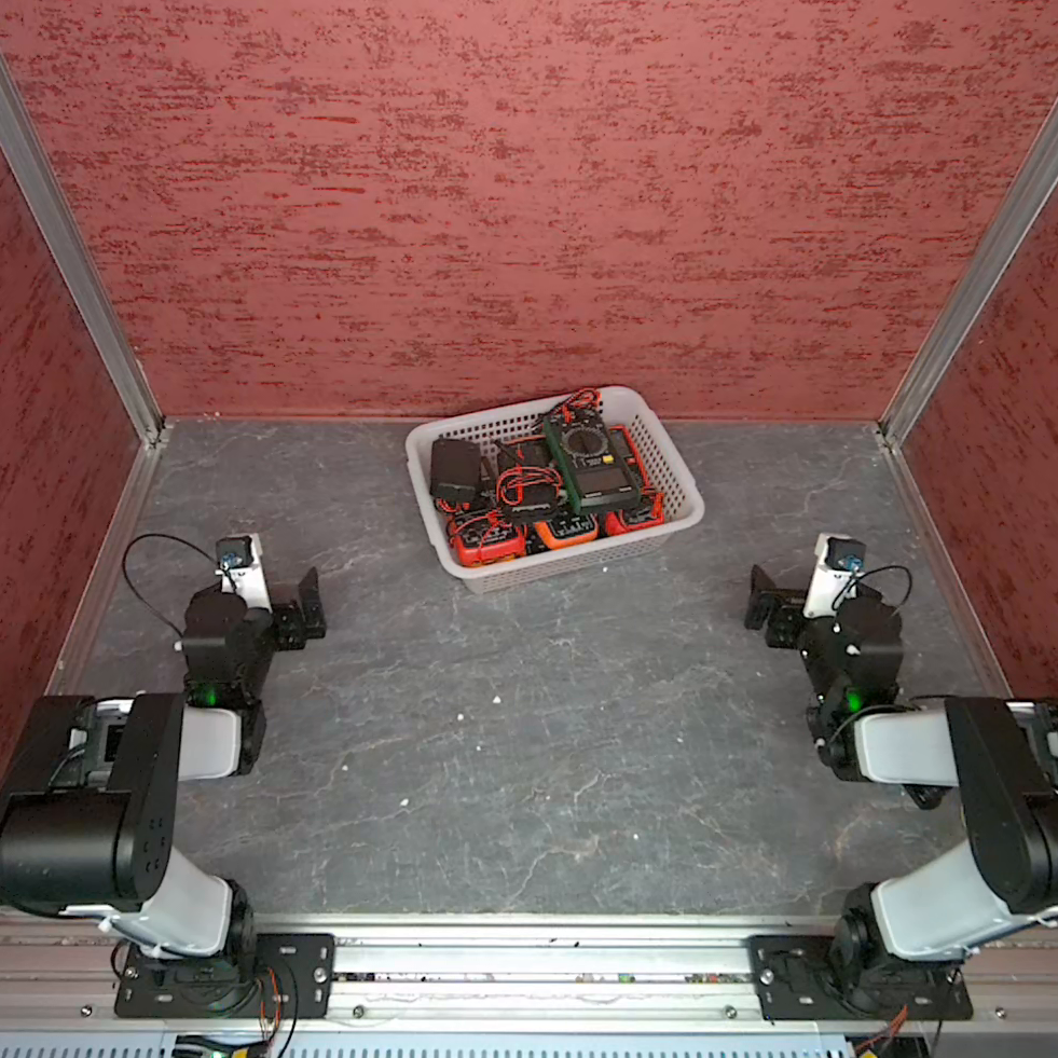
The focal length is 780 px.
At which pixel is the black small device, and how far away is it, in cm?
(453, 468), 106.1 cm
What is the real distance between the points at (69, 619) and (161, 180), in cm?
58.5
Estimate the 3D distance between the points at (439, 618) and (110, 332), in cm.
62.0
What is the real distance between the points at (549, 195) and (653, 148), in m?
0.133
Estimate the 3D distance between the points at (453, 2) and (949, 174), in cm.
62.8
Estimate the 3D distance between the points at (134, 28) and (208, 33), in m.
0.080
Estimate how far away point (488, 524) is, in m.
0.982
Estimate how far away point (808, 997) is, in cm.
74.1
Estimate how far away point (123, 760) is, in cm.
48.4
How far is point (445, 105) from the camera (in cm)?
87.9
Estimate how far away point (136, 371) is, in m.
1.182
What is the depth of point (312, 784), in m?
0.877
